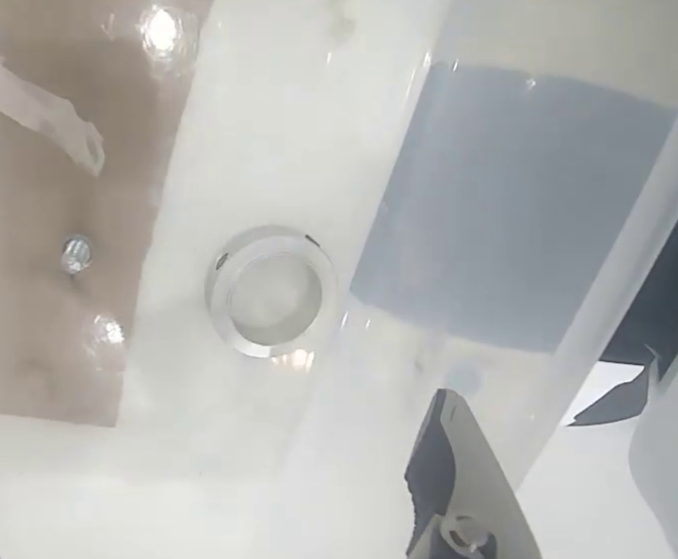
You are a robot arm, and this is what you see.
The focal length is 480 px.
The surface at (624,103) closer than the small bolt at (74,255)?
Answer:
No
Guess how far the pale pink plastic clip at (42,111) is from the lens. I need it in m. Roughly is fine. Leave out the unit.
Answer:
0.15
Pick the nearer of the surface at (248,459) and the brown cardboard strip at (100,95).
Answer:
brown cardboard strip at (100,95)
